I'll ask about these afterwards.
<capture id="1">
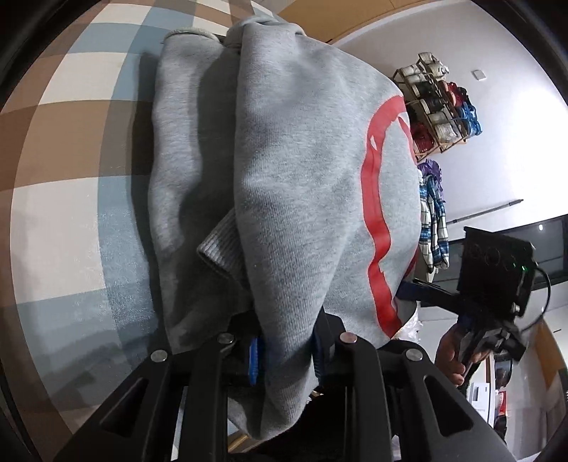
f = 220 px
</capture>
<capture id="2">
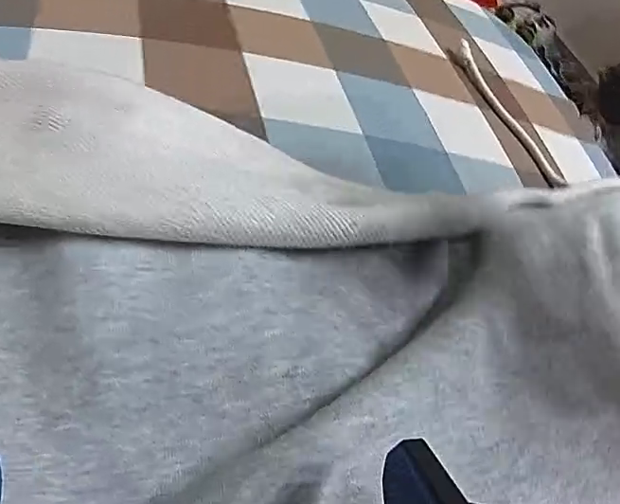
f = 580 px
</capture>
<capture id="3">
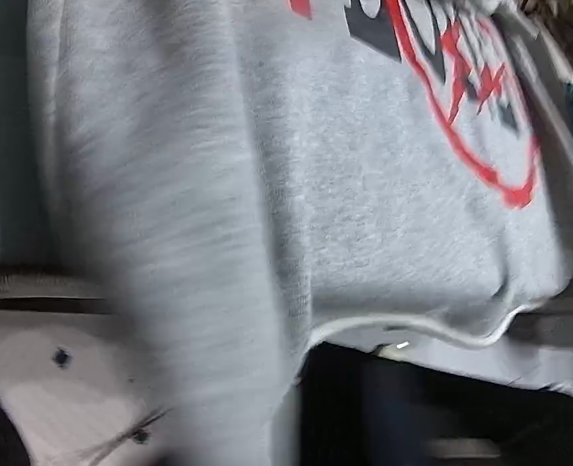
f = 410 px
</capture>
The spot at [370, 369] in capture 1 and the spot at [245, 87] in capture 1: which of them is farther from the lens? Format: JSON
{"result": "spot at [245, 87] in capture 1"}
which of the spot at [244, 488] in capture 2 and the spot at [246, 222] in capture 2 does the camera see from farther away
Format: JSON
{"result": "spot at [246, 222] in capture 2"}
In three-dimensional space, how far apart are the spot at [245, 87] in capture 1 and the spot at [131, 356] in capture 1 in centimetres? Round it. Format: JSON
{"result_cm": 17}
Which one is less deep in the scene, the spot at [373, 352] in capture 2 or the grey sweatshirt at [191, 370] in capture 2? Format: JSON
{"result": "grey sweatshirt at [191, 370] in capture 2"}
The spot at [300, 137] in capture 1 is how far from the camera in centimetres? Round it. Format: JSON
{"result_cm": 10}
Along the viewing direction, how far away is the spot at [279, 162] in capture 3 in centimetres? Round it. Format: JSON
{"result_cm": 14}
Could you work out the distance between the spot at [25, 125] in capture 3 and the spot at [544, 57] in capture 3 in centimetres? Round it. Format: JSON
{"result_cm": 59}
